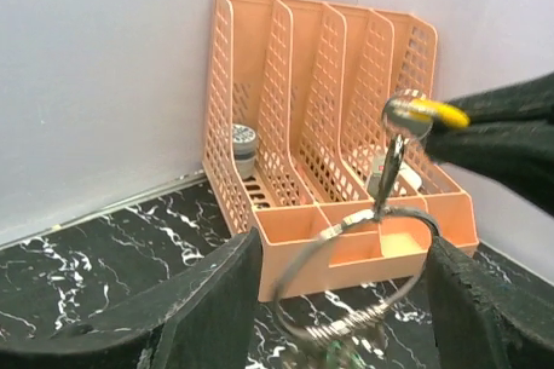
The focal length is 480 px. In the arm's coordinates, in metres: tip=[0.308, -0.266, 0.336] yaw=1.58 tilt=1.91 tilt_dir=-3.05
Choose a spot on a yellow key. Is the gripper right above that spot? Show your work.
Yellow key: at (438, 114)
Going straight down, the gripper lands: below the picture
Gap right in the picture: about 0.022 m
Gap up in the picture: about 0.025 m
Picture right, in the arm's axes = (cos(yaw), sin(yaw)) = (cos(1.58), sin(1.58)) = (-0.009, 1.000)
Picture up, in the arm's axes = (-sin(yaw), cos(yaw)) = (-1.000, -0.009)
Move = gap right * picture right + gap up * picture up = 0.022 * (-0.009, 1.000) + 0.025 * (-1.000, -0.009) = (-0.025, 0.022) m
New position = tip + move = (0.308, -0.266) + (-0.025, 0.022) = (0.283, -0.244) m
Distance to move = sqrt((-0.025)^2 + 0.022^2) = 0.033 m
Lined up (within 0.02 m)? 0.033 >= 0.02, so no
